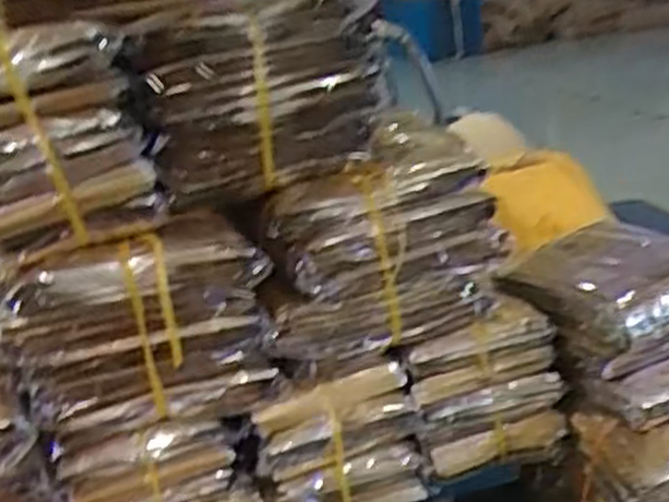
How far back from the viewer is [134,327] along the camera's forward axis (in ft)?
3.90

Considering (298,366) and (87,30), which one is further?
(298,366)

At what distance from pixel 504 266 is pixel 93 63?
738 millimetres

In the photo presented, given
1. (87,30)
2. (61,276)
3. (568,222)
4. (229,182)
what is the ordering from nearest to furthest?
(87,30)
(61,276)
(229,182)
(568,222)

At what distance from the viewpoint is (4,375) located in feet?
3.82

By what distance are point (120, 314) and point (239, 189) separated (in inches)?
10.06

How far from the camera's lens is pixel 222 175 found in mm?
1258

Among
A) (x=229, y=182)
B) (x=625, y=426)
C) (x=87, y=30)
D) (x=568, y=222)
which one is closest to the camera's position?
(x=87, y=30)

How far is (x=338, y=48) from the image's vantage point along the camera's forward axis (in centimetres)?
119.7

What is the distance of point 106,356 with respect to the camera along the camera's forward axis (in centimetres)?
119.0

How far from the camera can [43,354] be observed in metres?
1.16

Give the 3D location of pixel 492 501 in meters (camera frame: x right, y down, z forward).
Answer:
(0.303, 0.480, 1.658)

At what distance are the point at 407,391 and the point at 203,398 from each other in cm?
33.2

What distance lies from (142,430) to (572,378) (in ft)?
2.35

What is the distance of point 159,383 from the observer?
1.24 metres

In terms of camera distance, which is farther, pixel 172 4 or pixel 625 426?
pixel 625 426

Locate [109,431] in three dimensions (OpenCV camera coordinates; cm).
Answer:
(-32.3, 25.9, 122.8)

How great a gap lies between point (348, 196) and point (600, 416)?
1.893 ft

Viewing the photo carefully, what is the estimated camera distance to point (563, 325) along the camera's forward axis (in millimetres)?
1449

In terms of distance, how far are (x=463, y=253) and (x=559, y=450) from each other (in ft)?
1.35

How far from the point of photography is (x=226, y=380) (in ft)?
4.14

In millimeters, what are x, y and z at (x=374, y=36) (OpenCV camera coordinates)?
(69, -368, 1479)

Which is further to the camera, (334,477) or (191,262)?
(334,477)
